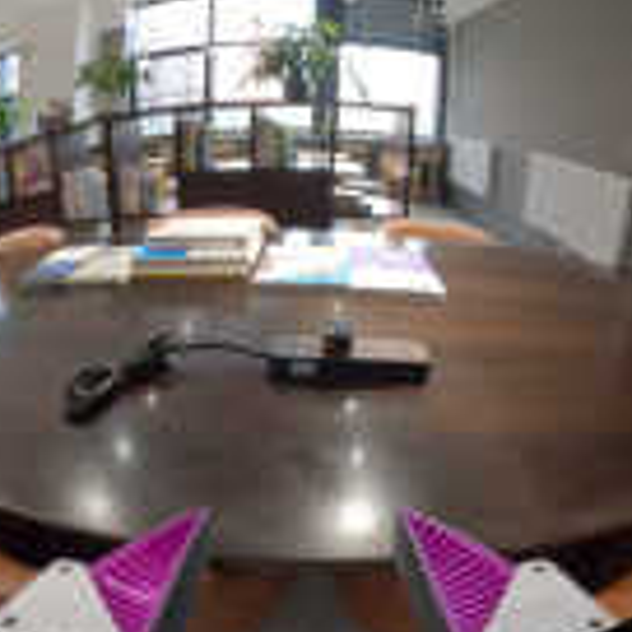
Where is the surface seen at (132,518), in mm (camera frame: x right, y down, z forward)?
(-181, 196, 335)

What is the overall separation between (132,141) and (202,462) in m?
2.270

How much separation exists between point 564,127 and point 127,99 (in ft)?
20.307

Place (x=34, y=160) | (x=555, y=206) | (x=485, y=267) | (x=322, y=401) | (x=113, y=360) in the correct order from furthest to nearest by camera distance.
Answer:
(x=555, y=206)
(x=34, y=160)
(x=485, y=267)
(x=113, y=360)
(x=322, y=401)

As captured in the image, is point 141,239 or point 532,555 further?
point 141,239

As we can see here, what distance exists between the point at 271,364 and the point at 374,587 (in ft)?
1.251

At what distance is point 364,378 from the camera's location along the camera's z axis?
55.6cm

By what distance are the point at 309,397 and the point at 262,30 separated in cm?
214.2

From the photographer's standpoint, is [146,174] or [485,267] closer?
[485,267]

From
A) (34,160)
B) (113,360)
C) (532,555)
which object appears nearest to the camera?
(532,555)

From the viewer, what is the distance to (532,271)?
3.389 ft

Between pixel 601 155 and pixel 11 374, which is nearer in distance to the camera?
pixel 11 374

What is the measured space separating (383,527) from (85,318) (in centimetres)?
64.0

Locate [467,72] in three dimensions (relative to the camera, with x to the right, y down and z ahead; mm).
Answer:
(2169, -3540, 4731)

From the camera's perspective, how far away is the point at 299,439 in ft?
1.480

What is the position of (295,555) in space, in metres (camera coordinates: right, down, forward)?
(-0.017, 0.213, 0.319)

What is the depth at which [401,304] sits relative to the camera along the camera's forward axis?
2.529 ft

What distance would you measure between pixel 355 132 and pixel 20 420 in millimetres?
6119

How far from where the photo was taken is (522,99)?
3.466 m

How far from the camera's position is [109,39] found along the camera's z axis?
16.186 ft

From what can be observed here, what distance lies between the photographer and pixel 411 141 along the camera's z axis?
1.851 m

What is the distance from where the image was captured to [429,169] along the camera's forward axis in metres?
5.671

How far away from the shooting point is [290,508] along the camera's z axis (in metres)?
0.364
